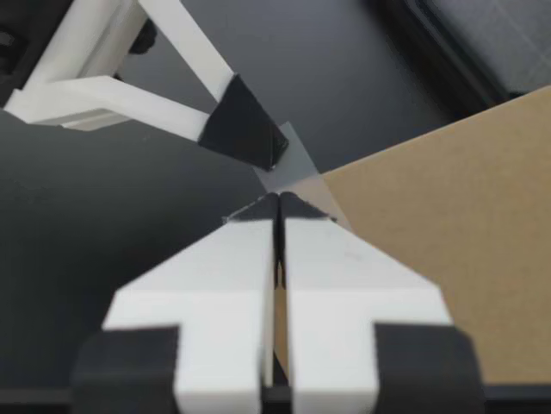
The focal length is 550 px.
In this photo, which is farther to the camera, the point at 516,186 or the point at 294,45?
the point at 294,45

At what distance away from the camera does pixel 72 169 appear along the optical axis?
13.07 inches

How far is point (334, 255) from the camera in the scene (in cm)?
8.1

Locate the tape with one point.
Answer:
(298, 164)

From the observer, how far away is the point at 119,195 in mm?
326

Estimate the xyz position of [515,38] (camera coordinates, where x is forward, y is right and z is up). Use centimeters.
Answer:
(36.9, 16.4, 11.9)

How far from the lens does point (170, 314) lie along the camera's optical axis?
64 millimetres

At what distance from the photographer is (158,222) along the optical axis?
1.049 ft

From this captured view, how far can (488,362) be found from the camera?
179mm

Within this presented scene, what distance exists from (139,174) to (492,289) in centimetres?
21.9

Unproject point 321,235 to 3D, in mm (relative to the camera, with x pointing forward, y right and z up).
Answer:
(92, 8, -3)

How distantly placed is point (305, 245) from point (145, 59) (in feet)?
1.063

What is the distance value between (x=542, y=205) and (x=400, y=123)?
0.178 metres

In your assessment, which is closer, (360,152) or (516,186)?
(516,186)

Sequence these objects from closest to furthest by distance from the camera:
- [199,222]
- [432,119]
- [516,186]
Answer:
[516,186]
[199,222]
[432,119]

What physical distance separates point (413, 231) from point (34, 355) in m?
0.201

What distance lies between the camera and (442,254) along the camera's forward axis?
0.636 ft

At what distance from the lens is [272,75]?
1.254 ft
